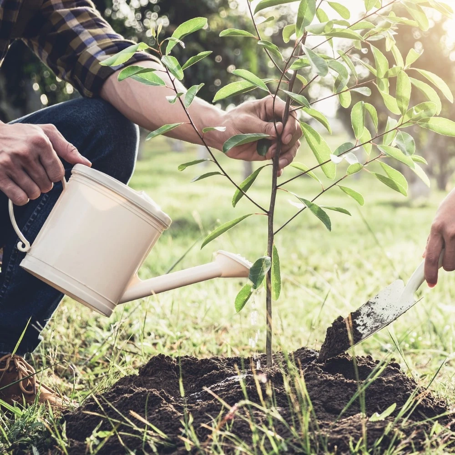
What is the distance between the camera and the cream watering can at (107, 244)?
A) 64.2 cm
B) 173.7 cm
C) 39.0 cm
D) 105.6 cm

D

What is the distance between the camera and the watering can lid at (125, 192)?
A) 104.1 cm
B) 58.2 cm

A

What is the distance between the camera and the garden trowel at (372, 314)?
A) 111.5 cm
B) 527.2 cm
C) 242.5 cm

A

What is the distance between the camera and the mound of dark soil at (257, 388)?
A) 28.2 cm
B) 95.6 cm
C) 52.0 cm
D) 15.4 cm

B

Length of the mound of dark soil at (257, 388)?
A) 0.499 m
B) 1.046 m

A

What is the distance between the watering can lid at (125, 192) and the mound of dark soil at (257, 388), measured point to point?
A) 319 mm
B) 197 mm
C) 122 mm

A

